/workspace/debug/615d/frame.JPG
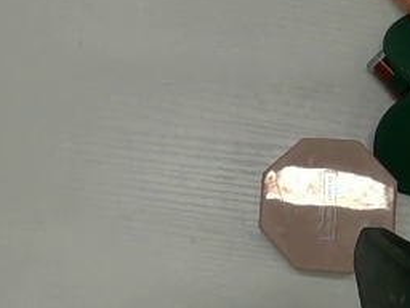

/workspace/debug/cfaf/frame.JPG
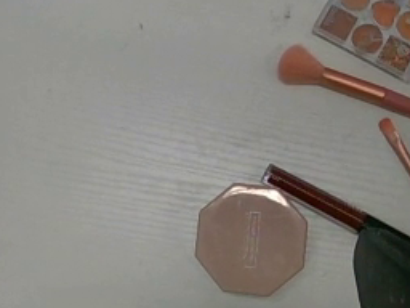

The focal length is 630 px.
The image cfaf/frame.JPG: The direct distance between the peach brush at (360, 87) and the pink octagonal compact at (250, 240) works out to 4.6 in.
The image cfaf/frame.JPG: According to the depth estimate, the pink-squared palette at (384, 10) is 15.6 in from the camera.
